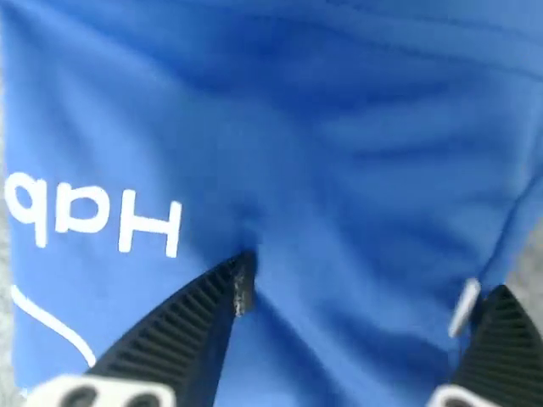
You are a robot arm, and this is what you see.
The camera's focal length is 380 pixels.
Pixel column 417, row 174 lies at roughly one hundred sixteen millimetres from the camera.
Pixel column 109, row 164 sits one hundred thirty-six millimetres from the camera.
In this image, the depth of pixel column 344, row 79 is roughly one hundred sixteen millimetres.
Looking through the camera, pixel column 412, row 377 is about one hundred twenty-six millimetres away.
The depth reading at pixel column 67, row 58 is one hundred thirty-one millimetres.
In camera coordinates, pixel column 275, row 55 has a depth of one hundred eighteen millimetres.
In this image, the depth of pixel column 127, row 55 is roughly one hundred twenty-eight millimetres.
